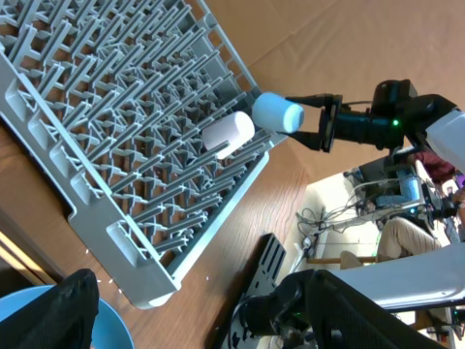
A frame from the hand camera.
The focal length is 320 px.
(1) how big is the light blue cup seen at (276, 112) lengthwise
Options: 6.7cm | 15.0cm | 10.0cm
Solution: 10.0cm
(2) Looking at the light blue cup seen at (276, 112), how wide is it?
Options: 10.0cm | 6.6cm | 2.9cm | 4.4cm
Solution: 6.6cm
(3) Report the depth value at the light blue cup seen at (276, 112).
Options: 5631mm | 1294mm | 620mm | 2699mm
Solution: 620mm
